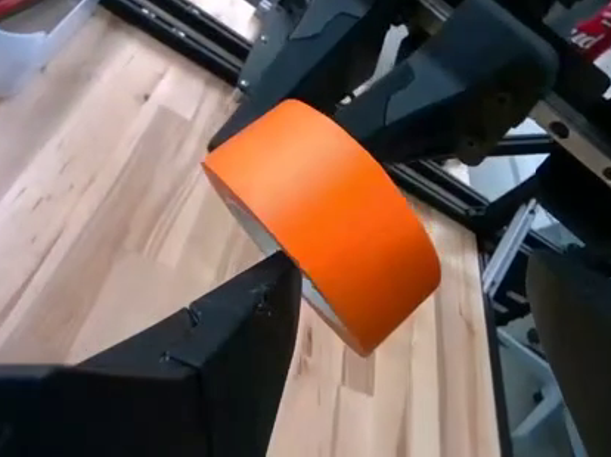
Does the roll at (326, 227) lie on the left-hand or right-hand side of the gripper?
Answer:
Left
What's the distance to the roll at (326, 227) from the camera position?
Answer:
Approx. 0.09 m
